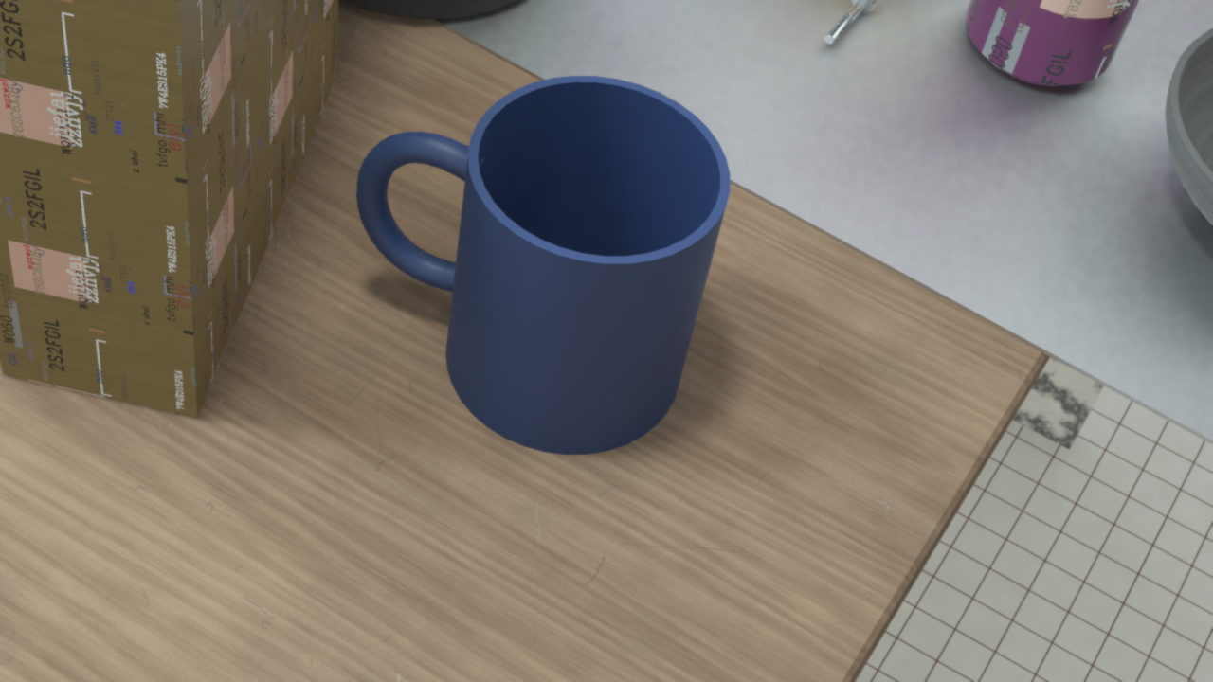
In three-dimensional space, how far apart are the bolt at pixel column 849, row 18 and the mug at pixel column 549, row 306?
1) 13.7 cm
2) 25.9 cm
2
What's the depth of the point at column 127, row 162 in this frame?
1) 100.1 cm
2) 192.9 cm
3) 26.9 cm
4) 51.9 cm
4
Say the depth of the bolt at pixel column 849, row 18.
1) 136.4 cm
2) 76.1 cm
2
Give me the range from the camera to the point at column 978, row 3.
1) 43.5 cm
2) 130.7 cm
3) 75.4 cm
3
